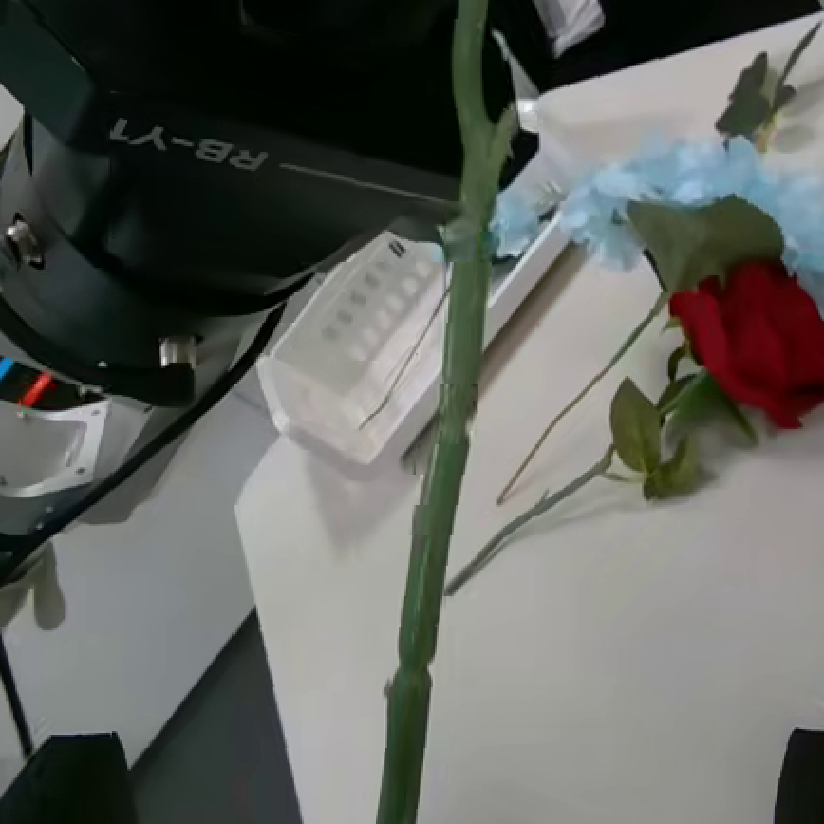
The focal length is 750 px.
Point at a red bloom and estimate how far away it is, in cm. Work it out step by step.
Position in the image: (760, 335)
Edges: (707, 279), (823, 400)
Size in the image = √((823 − 707)² + (400 − 279)²) = 168 px
Physical size ≈ 8.4 cm
Distance = focal length × physical size ÷ size in the image = 750 × 8.4 ÷ 168 = 37.5 cm
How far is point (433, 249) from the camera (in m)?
0.892
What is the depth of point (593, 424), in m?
0.512
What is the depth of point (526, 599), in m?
0.463
